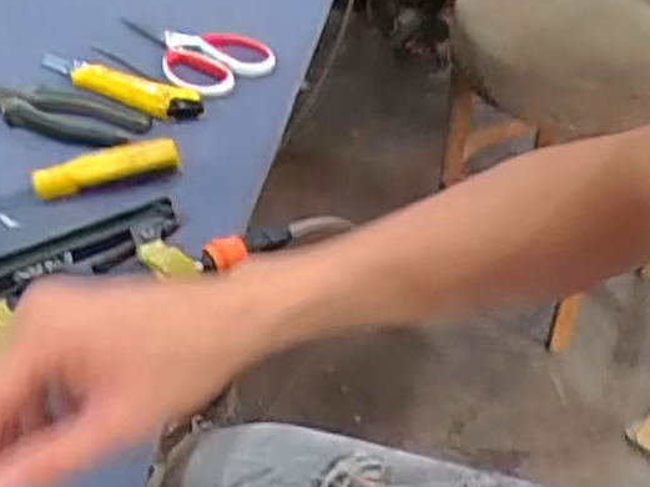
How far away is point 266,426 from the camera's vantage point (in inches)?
22.59

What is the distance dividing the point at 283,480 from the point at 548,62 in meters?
0.879

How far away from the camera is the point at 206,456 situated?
53.8 cm

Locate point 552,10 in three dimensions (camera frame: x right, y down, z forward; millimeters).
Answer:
(358, -367, 1347)

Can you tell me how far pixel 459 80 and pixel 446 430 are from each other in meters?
0.594

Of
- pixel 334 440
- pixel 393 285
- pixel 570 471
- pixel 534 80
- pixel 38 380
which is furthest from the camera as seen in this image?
pixel 570 471

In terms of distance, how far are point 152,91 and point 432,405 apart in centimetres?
79.5

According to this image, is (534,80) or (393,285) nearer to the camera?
(393,285)

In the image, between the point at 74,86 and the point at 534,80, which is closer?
the point at 74,86

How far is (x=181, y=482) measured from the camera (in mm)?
542

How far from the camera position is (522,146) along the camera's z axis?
177.5 cm

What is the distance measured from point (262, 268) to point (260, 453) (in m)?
0.176

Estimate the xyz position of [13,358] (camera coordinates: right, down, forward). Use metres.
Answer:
(-0.128, 0.047, 0.349)

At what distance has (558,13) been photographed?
4.395 feet

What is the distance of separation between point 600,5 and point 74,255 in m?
1.083

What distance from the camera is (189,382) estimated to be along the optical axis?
0.361 metres

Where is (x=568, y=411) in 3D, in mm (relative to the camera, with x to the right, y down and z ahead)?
(413, 286, 1420)

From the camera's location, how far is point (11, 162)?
0.712 m

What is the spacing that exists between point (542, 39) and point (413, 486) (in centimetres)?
91.6

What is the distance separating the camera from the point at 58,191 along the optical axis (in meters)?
0.679

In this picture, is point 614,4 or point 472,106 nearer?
point 614,4

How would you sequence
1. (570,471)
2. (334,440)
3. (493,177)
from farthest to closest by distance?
1. (570,471)
2. (334,440)
3. (493,177)

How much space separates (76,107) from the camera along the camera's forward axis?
0.758 metres
